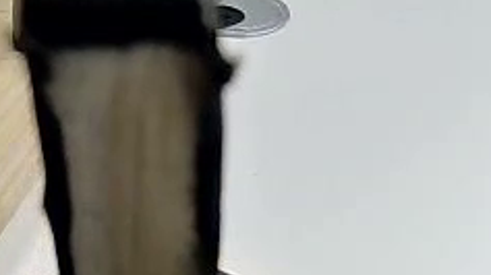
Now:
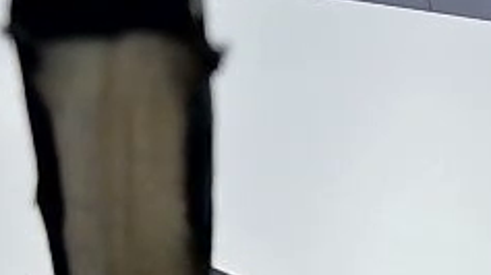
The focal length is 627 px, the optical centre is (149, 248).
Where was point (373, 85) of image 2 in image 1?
out of view
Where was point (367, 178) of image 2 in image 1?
out of view
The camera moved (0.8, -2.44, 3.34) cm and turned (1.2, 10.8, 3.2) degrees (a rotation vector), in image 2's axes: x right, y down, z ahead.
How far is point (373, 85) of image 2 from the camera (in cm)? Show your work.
Same point in image 1: out of view, so can't triangulate
Depth ≈ 28.4 cm
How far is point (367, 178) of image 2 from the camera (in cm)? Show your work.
Same point in image 1: out of view, so can't triangulate
Depth ≈ 24.0 cm
